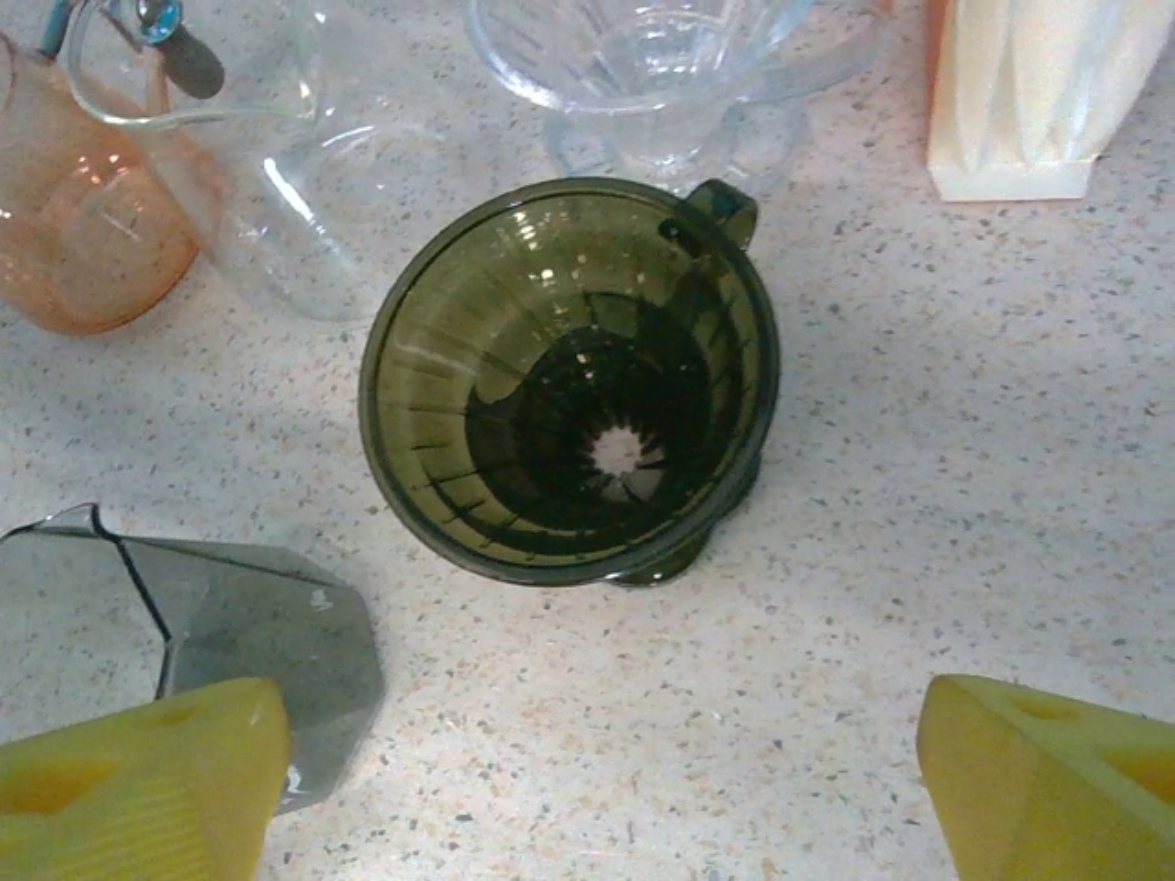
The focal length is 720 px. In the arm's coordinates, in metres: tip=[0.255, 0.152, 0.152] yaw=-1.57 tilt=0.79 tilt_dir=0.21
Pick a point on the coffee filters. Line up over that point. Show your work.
Coffee filters: pixel (1038, 83)
Where the gripper would land: (695, 691)
Error right in the image: about 0.114 m
Error up in the image: about 0.171 m
Image right, in the arm's axes = (cos(yaw), sin(yaw)) = (cos(-1.57), sin(-1.57)) = (0.001, -1.000)
Image up, in the arm's axes = (-sin(yaw), cos(yaw)) = (1.000, 0.001)
Move = error right * image right + error up * image up = 0.114 * (0.001, -1.000) + 0.171 * (1.000, 0.001) = (0.171, -0.114) m
Target = tip + move = (0.255, 0.152) + (0.171, -0.114) = (0.426, 0.038) m
Length of the move = sqrt(0.171^2 + (-0.114)^2) = 0.206 m
Lined up before the move (within 0.02 m)? 0.206 >= 0.02, so no
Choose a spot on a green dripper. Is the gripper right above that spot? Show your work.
Green dripper: pixel (570, 377)
Where the gripper would land: (695, 691)
Error right in the image: about -0.034 m
Error up in the image: about 0.098 m
Image right, in the arm's axes = (cos(yaw), sin(yaw)) = (cos(-1.57), sin(-1.57)) = (0.001, -1.000)
Image up, in the arm's axes = (-sin(yaw), cos(yaw)) = (1.000, 0.001)
Move = error right * image right + error up * image up = -0.034 * (0.001, -1.000) + 0.098 * (1.000, 0.001) = (0.098, 0.034) m
Target = tip + move = (0.255, 0.152) + (0.098, 0.034) = (0.353, 0.186) m
Length of the move = sqrt(0.098^2 + 0.034^2) = 0.104 m
Lined up (within 0.02 m)? 0.104 >= 0.02, so no
